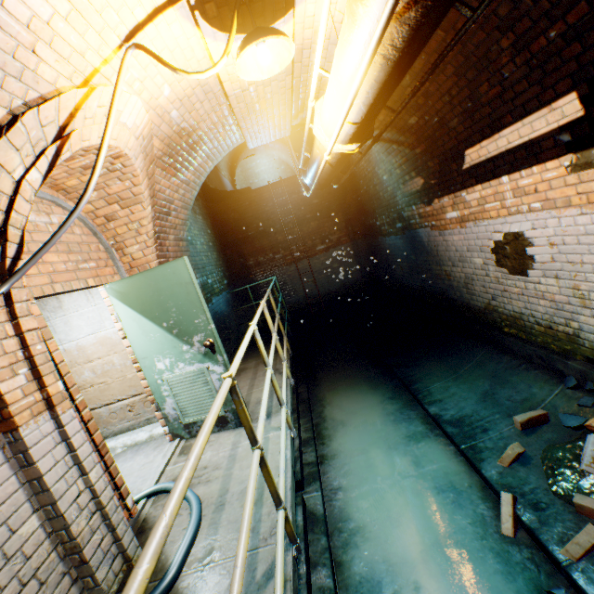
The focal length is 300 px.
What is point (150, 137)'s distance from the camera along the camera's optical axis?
10.3 ft

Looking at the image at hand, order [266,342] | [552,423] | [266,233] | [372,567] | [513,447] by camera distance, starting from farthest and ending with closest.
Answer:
[266,233]
[266,342]
[552,423]
[513,447]
[372,567]

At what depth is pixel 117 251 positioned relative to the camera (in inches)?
148

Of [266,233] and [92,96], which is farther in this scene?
[266,233]

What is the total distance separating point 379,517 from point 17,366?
11.0ft

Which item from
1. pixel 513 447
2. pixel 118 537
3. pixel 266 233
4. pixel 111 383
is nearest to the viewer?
pixel 118 537

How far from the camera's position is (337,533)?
118 inches

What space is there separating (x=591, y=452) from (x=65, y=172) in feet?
17.6

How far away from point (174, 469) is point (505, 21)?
5.03 m

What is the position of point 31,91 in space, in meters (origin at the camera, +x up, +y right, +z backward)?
(1.31, -1.69, -1.89)

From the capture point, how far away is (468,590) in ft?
7.34

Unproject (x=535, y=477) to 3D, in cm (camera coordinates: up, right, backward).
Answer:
(-166, 220, -273)

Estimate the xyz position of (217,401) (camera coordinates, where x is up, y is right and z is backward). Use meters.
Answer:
(-0.53, -0.40, -1.50)

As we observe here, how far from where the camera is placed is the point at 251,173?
23.2 metres

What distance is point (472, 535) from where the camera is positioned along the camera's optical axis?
2.58m

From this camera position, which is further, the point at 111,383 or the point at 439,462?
the point at 111,383

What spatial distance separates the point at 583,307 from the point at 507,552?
2332 millimetres

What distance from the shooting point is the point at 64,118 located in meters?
2.11

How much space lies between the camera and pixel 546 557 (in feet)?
7.47

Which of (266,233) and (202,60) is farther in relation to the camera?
(266,233)

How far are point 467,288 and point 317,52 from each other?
13.7 feet

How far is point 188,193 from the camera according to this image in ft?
16.5

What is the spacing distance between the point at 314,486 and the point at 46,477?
2.64 meters
